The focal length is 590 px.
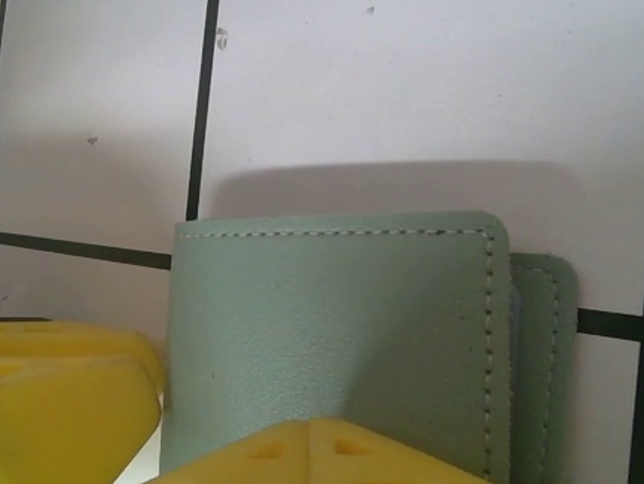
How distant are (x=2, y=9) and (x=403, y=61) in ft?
0.515

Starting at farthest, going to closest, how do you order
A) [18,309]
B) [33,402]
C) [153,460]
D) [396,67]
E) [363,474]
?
[18,309], [153,460], [396,67], [33,402], [363,474]

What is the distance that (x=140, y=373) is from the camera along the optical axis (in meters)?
0.114

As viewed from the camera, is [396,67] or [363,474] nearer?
[363,474]

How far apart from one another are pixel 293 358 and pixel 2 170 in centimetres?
14.2

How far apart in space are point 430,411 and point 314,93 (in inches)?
2.80

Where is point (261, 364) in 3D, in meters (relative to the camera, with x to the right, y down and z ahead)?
(-0.011, 0.022, 0.104)

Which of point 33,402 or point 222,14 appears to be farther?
point 222,14

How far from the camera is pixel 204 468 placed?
0.242 feet

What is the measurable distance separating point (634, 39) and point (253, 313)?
0.078 m

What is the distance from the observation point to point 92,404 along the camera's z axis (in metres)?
0.104

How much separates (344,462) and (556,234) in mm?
53

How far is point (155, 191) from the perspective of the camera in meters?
0.151

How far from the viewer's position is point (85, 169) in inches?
6.58

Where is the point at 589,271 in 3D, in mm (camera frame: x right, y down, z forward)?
(44, 5, 97)

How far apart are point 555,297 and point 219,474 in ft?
0.201

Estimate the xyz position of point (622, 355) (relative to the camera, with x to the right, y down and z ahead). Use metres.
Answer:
(0.047, 0.018, 0.094)

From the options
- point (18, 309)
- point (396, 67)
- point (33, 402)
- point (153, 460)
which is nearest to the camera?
point (33, 402)

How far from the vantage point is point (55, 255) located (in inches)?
6.78

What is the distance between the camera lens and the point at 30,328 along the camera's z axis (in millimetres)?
138

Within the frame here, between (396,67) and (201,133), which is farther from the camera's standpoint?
(201,133)

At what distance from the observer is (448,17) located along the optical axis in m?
0.112

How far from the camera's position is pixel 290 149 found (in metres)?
0.130
